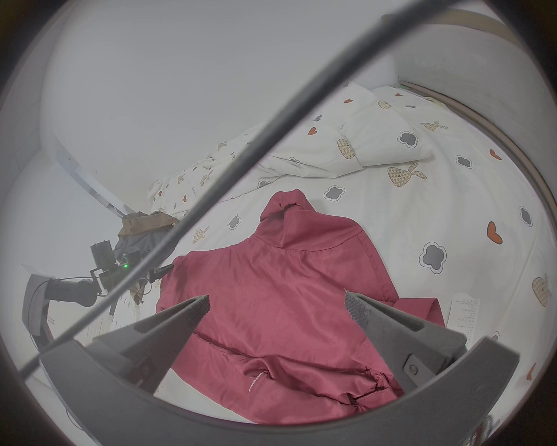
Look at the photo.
Point (316, 330) or point (371, 195), which one's closer? Tell me briefly. Point (316, 330) is closer.
Point (210, 144) or point (184, 209), which one's closer? Tell me briefly. Point (184, 209) is closer.
Point (346, 142) or point (227, 138), which one's closer? Tell me briefly. Point (346, 142) is closer.
How far off is point (346, 122) from whoever took this picture? Tell me briefly. About 35.1 cm.
Measure point (210, 144) to point (316, 330), straight line. Tell me briefly. ~113.2 cm
Now find how far point (184, 209) is from point (346, 122). Tell me briefly. It's about 83.7 cm.
